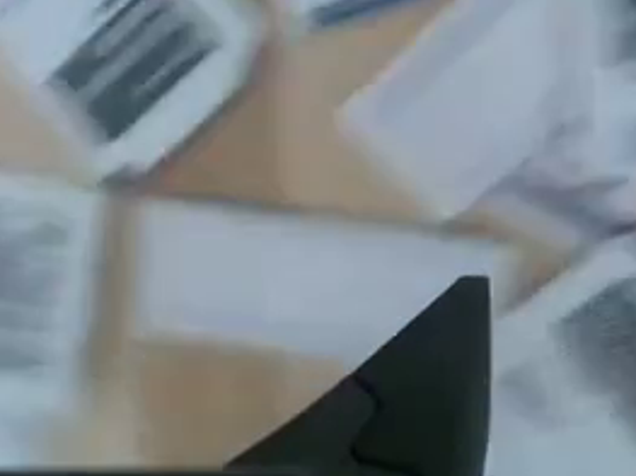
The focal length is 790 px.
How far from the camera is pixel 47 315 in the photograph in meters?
0.192

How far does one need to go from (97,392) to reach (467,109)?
106 millimetres

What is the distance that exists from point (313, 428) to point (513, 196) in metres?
0.095

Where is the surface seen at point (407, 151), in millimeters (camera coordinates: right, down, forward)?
(18, -17, 155)

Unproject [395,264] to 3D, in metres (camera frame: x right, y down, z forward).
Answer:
(0.016, 0.005, 0.162)

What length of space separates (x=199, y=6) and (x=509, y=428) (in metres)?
0.107

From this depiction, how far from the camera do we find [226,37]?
0.161m

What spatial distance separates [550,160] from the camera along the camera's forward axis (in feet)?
0.481

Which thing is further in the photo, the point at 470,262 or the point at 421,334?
the point at 470,262

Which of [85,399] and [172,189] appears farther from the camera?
[85,399]

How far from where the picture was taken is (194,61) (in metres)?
0.164

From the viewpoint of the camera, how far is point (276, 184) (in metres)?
0.166

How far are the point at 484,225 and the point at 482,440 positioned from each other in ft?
0.223

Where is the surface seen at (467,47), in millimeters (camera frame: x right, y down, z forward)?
(28, -36, 146)

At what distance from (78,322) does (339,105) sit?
0.078 meters

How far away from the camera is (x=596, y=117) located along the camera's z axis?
14.1 cm

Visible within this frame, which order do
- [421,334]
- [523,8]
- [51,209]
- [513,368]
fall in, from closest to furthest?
[421,334] < [523,8] < [513,368] < [51,209]

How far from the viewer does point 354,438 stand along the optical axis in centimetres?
6.5

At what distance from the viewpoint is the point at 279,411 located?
0.594 ft

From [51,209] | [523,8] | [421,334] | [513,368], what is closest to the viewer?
[421,334]

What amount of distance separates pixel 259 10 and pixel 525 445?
0.344 ft

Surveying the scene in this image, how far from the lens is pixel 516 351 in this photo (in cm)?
16.0
